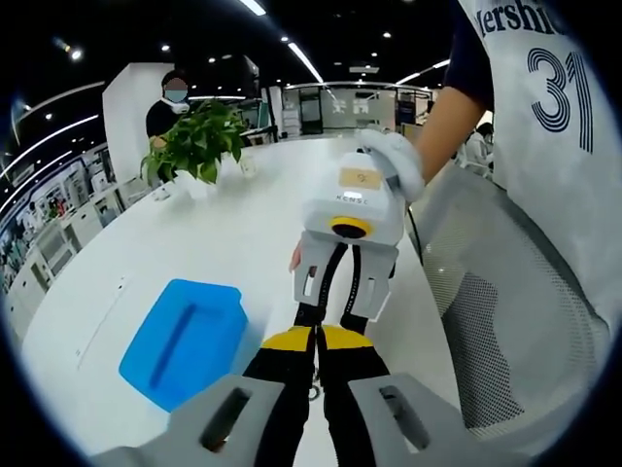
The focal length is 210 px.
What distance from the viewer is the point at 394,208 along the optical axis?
123 mm

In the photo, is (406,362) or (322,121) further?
(322,121)

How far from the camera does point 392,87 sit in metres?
4.42

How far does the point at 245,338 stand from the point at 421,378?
0.21 m

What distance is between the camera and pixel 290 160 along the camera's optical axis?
3.300 feet

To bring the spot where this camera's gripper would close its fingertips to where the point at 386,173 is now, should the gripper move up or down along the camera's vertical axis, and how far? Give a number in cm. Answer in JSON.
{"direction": "up", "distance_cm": 9.8}

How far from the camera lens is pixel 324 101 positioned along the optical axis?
4.96 meters

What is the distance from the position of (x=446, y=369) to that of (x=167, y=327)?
1.175 feet

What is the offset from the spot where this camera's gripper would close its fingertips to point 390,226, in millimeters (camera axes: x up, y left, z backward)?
(64, -46, -10)

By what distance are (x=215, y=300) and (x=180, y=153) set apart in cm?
50.6

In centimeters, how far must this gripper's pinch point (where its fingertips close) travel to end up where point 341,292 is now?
17.0

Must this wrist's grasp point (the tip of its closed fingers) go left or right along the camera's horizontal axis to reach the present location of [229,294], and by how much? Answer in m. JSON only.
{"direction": "left", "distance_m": 0.105}

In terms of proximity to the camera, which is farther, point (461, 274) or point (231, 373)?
point (461, 274)

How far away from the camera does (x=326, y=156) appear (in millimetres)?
1018

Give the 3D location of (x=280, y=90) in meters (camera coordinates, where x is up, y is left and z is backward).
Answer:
(4.179, 0.967, -4.848)

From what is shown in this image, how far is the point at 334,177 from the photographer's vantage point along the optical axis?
12.3 cm

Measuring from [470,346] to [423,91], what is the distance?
21.894 ft

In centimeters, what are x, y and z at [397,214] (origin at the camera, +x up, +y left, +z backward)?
(1.3, -5.5, -12.7)

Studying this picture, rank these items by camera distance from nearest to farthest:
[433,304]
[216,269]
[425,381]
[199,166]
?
[425,381]
[433,304]
[216,269]
[199,166]

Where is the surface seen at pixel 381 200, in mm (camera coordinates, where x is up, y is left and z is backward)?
(20, -40, -115)

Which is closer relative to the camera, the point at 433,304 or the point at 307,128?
the point at 433,304

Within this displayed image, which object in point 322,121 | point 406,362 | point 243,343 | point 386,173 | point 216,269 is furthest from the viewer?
point 322,121

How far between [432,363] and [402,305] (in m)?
0.09

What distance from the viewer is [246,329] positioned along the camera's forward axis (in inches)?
9.27

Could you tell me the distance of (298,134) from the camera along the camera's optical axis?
546.1 cm

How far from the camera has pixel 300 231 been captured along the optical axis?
1.395ft

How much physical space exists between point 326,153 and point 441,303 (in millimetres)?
1009
